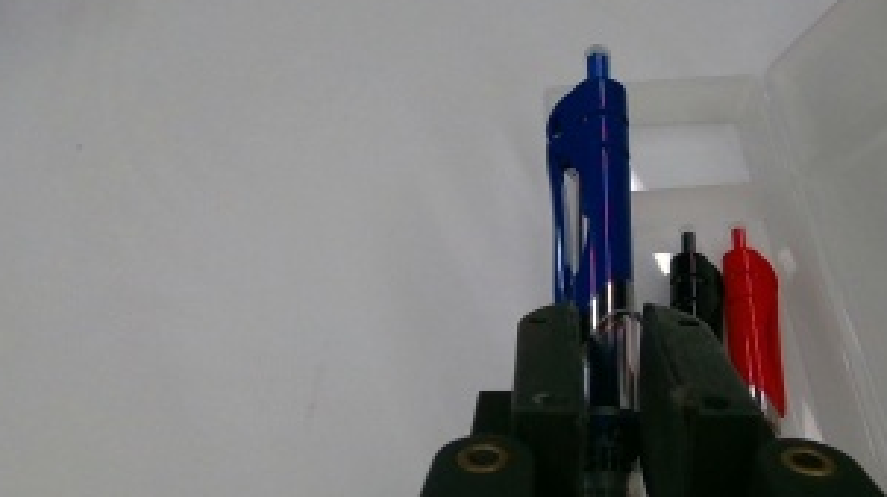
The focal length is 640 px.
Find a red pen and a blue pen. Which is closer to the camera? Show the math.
Red pen: at (753, 316), depth ≈ 18.6 cm
Blue pen: at (597, 163), depth ≈ 11.9 cm
Comparison: 11.9 < 18.6
Closer to the camera: blue pen
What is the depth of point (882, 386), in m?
0.181
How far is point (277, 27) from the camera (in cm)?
24.1
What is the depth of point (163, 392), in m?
0.183
